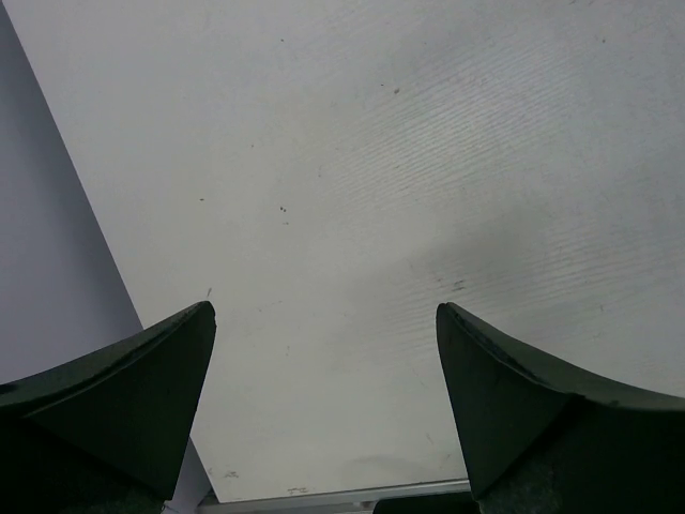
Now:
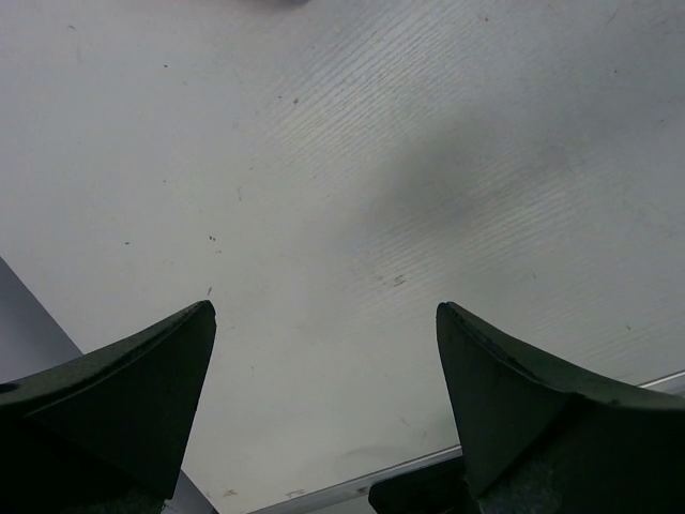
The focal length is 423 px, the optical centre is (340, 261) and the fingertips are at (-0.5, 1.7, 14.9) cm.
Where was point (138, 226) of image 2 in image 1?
[218, 185]
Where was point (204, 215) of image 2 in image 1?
[282, 186]
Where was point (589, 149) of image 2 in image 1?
out of view
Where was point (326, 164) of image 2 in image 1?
[411, 156]
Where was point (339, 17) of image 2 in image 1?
[457, 19]
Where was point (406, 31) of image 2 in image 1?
[520, 41]
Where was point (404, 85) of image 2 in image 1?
[506, 92]
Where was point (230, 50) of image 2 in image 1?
[346, 34]
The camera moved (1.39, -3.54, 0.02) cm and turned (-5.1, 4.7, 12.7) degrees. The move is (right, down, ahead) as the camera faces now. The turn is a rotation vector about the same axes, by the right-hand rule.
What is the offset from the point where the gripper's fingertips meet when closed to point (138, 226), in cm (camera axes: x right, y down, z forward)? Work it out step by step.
Same point in image 1: (218, 185)
Lens distortion: small
Without the rotation = (218, 185) rotated by (5.1, -4.7, -12.7) degrees = (158, 177)
Parallax in y = 177 - 226 = -49 px
Pixels from centre = 177 - 261 = -84 px
Depth = (focal length * move down - pixels from centre * move ahead) / parallax = (423 * (-3.54) - (-84) * 0.02) / (-49) = (-1497.42 - (-1.68)) / (-49) = -1495.74 / (-49) = 30.5 cm
Right of the camera = (x - centre x) * depth / focal length = (138 - 340) * 30.5 / 423 = -14.6 cm
Down from the camera = (y - centre y) * depth / focal length = (226 - 261) * 30.5 / 423 = -2.5 cm
Offset = (right, down, depth) - fingertips = (-14.6, -2.5, 30.5) - (-0.5, 1.7, 14.9) = (-14.1, -4.2, 15.6) cm
Between the fingers? no
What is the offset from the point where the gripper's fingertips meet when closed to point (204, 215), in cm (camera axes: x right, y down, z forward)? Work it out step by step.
Same point in image 1: (282, 186)
Lens distortion: small
Without the rotation = (282, 186) rotated by (5.1, -4.7, -12.7) degrees = (225, 164)
Parallax in y = 164 - 215 = -51 px
Pixels from centre = 164 - 261 = -97 px
Depth = (focal length * move down - pixels from centre * move ahead) / parallax = (423 * (-3.54) - (-97) * 0.02) / (-51) = (-1497.42 - (-1.94)) / (-51) = -1495.48 / (-51) = 29.3 cm
Right of the camera = (x - centre x) * depth / focal length = (204 - 340) * 29.3 / 423 = -9.4 cm
Down from the camera = (y - centre y) * depth / focal length = (215 - 261) * 29.3 / 423 = -3.2 cm
Offset = (right, down, depth) - fingertips = (-9.4, -3.2, 29.3) - (-0.5, 1.7, 14.9) = (-8.9, -4.9, 14.4) cm
Between the fingers? no
